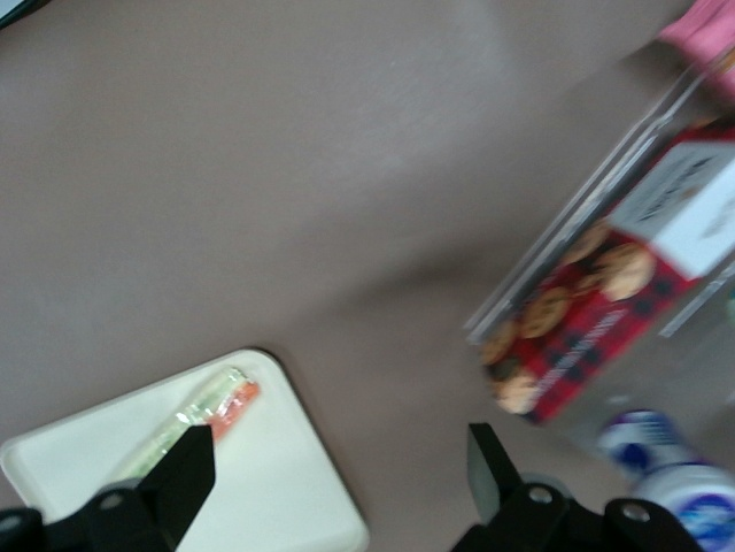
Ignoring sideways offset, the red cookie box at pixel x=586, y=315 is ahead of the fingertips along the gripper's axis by 14 cm.
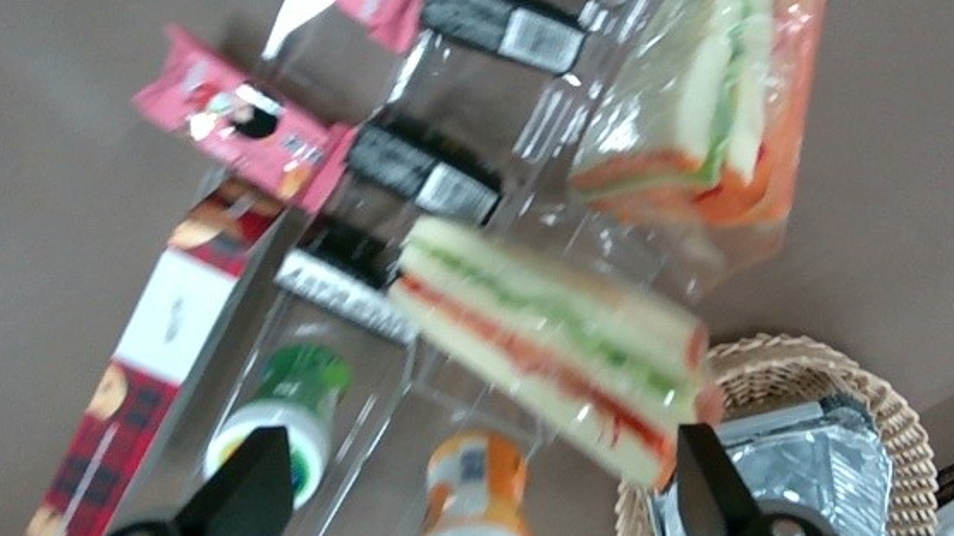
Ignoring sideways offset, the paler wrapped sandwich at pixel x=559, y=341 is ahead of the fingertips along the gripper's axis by 10 cm.
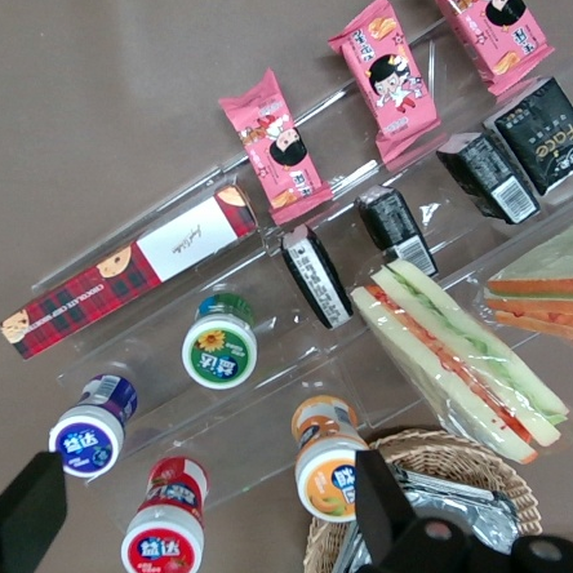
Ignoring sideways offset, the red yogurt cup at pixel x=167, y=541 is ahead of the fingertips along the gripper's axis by 16 cm.
